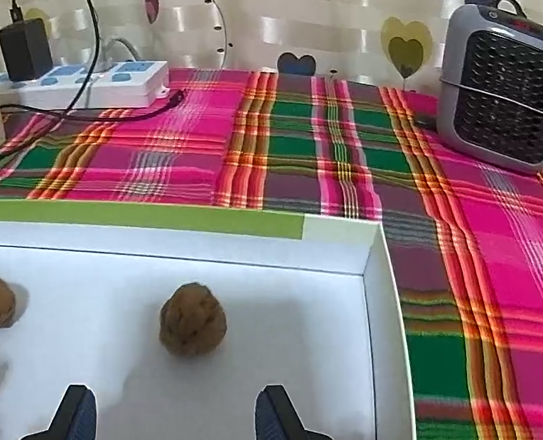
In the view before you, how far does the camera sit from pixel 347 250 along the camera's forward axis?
218 mm

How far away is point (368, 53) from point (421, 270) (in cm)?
36.3

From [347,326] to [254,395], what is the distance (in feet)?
0.187

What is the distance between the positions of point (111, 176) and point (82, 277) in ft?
0.338

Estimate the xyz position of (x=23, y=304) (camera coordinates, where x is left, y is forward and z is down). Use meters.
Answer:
(0.125, 0.193, 0.041)

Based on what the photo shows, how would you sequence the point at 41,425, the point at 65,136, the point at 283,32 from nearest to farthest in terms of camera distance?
the point at 41,425
the point at 65,136
the point at 283,32

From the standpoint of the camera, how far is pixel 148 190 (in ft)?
0.921

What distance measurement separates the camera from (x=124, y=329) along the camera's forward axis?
0.188m

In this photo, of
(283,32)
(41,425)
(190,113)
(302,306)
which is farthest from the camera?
(283,32)

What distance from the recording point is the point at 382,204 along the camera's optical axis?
11.27 inches

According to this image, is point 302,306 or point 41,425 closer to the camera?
point 41,425

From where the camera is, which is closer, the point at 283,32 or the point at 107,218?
the point at 107,218

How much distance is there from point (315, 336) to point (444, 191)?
17.8 cm

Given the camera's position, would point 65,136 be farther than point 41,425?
Yes

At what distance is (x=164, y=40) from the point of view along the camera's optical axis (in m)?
0.501

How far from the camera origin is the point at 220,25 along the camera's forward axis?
0.490m

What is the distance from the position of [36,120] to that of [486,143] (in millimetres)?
414

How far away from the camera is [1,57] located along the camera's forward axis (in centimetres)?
50.9

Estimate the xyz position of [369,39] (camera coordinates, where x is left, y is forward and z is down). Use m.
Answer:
(-0.129, 0.504, -0.224)

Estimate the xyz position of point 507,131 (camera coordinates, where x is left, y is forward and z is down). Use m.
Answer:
(-0.205, 0.333, -0.081)

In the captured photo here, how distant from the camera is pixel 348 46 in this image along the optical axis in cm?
50.5

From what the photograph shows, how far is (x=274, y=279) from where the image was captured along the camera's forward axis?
0.220 meters
